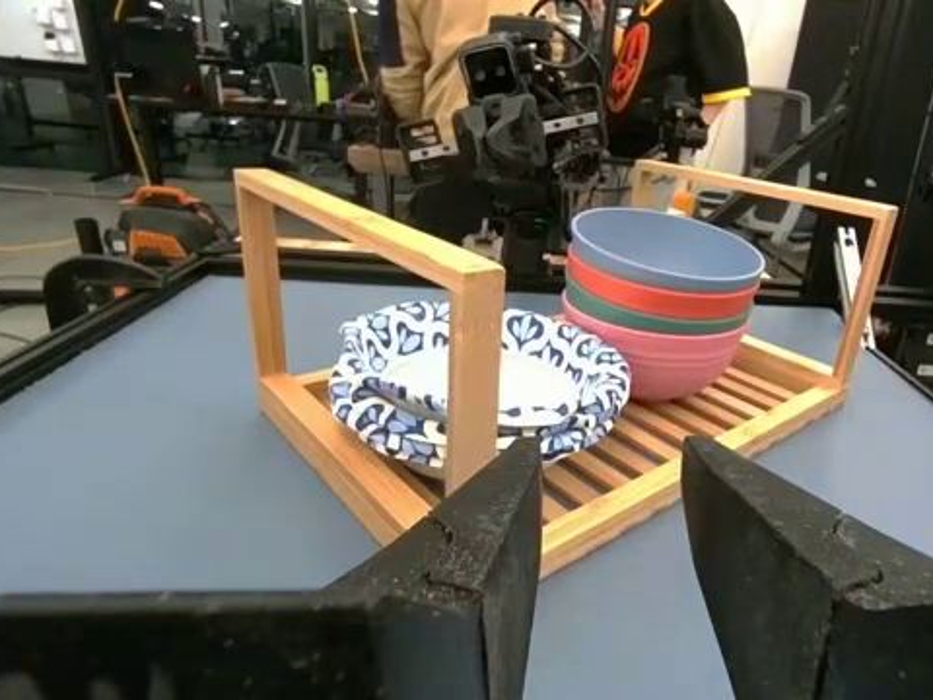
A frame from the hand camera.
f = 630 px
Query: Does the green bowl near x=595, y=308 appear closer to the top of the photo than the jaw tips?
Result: yes
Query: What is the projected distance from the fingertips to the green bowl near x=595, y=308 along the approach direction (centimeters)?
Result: 34.8 cm
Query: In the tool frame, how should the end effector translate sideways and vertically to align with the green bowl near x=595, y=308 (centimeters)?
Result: right by 1.8 cm and down by 6.9 cm
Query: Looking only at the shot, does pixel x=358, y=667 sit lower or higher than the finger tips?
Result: lower
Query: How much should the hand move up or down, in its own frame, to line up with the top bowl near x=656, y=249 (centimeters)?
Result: down by 4.3 cm
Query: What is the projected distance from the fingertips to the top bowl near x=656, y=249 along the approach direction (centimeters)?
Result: 44.0 cm
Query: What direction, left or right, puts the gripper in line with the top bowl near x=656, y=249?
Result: right
